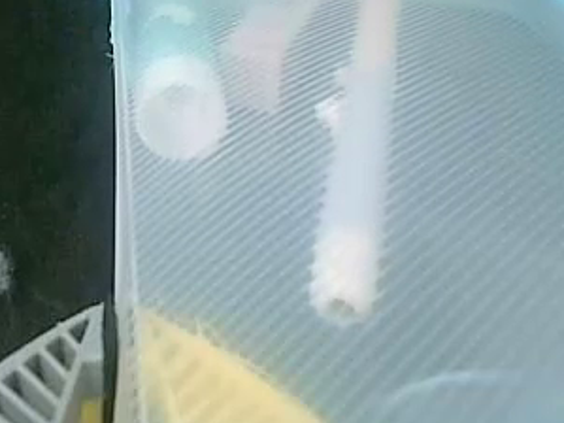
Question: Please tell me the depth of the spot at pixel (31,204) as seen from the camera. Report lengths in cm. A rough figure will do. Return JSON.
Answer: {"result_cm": 24}

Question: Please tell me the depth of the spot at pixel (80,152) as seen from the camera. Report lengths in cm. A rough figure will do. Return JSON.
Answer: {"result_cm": 24}

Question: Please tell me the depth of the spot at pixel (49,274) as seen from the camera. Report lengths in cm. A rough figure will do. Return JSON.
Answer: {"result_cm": 24}

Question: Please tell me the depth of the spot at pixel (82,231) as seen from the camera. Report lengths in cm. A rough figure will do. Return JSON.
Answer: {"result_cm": 24}

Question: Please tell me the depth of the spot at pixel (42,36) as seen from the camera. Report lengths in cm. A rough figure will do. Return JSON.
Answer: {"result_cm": 25}

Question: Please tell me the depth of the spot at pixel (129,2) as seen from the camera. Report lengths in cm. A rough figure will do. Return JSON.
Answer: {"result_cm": 25}

